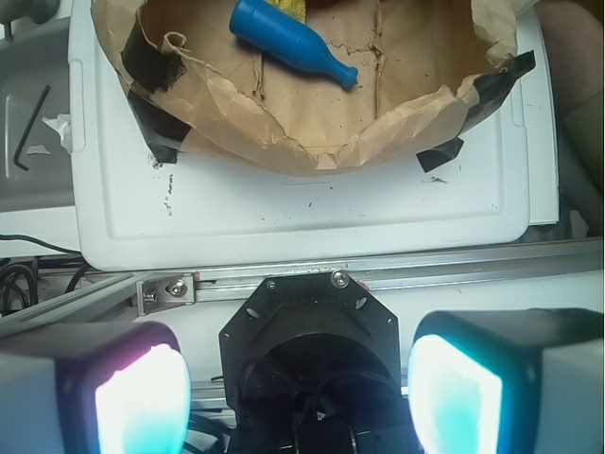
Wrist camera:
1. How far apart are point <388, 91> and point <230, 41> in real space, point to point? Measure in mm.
145 millimetres
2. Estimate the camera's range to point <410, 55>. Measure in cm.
25.0 centimetres
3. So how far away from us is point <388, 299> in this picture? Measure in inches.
11.6 inches
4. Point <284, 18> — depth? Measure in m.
0.239 metres
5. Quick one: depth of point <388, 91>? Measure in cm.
26.2 centimetres
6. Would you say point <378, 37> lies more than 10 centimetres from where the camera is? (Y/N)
Y
